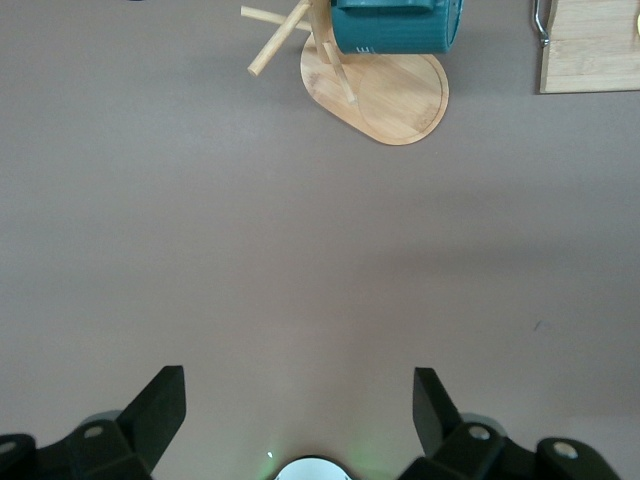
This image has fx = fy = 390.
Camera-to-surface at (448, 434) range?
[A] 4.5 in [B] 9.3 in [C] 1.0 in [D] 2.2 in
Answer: [A] 4.5 in
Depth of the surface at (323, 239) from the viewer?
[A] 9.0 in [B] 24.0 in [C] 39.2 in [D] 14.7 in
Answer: [B] 24.0 in
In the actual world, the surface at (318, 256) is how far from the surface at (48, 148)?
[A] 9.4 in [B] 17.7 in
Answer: [B] 17.7 in
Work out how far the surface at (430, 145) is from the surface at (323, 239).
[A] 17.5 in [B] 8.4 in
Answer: [B] 8.4 in
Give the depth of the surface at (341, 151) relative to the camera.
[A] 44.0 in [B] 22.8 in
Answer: [B] 22.8 in
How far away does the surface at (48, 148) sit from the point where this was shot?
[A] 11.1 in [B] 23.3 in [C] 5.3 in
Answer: [B] 23.3 in
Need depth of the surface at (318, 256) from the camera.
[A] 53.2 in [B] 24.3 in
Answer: [B] 24.3 in
